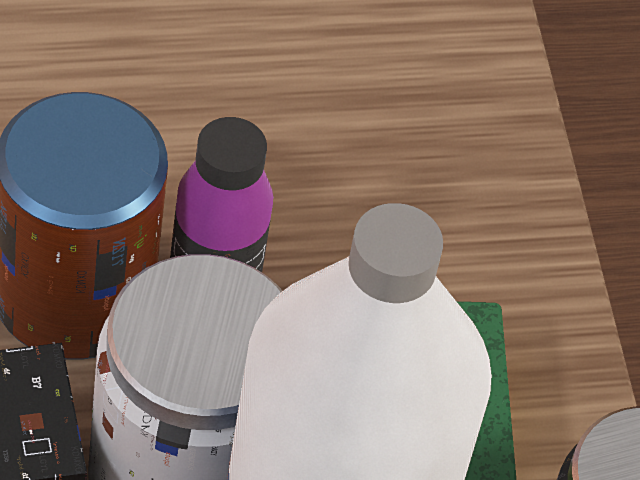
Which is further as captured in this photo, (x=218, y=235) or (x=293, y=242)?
(x=293, y=242)

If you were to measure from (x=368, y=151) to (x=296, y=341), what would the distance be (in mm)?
391

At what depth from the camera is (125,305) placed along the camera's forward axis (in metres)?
1.093

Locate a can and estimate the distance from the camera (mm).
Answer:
(76, 215), 1131 mm

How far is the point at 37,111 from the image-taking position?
116.1cm

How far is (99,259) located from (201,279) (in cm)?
6.7

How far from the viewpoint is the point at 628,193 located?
2.233 metres

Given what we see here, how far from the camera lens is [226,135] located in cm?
115.0

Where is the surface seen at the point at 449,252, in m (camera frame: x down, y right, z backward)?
(0.006, 0.062, -1.278)

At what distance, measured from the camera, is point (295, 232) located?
1.275m

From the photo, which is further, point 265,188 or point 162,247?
point 162,247

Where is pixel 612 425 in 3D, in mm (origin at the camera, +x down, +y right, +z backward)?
(76, 120, -1095)

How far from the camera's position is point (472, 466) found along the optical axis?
1162mm

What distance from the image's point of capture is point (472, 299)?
1263mm

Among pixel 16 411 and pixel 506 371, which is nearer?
pixel 16 411

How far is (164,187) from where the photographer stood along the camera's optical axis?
1157mm

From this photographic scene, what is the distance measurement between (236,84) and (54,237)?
0.694 feet

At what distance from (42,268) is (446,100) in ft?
0.866
